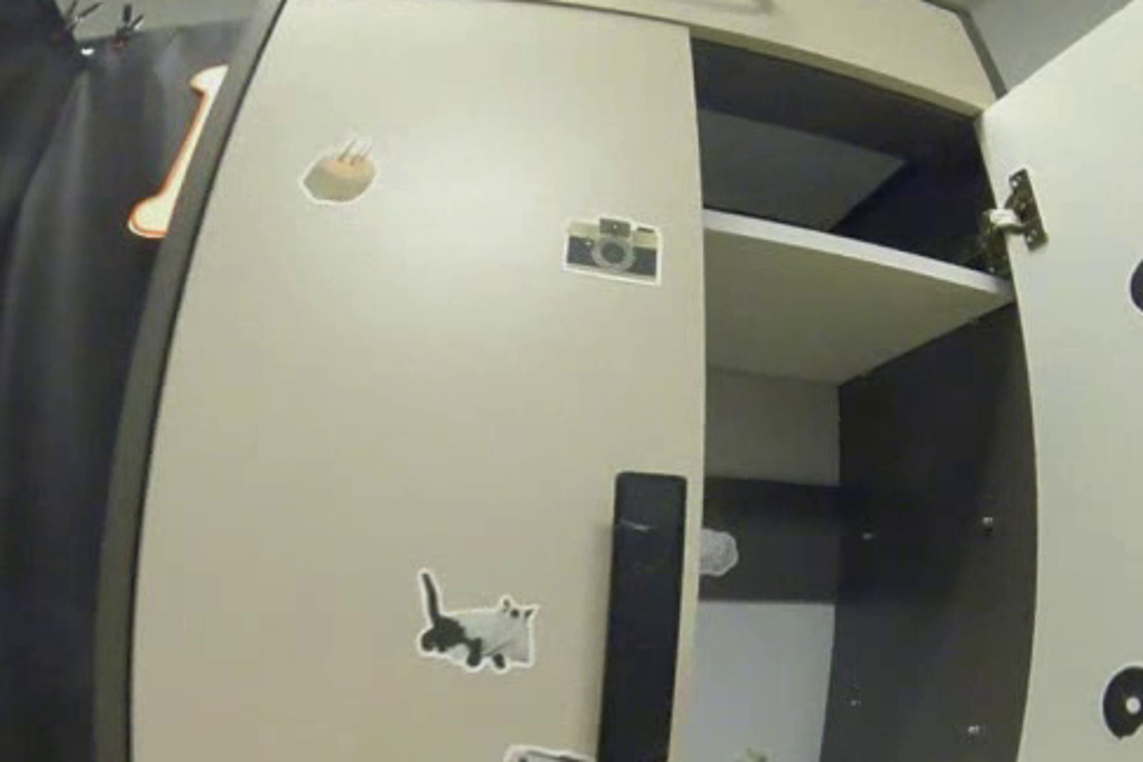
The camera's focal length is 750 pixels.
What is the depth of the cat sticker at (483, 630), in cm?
31.9
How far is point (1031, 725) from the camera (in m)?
0.352
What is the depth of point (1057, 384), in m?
0.355
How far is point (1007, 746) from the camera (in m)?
0.377
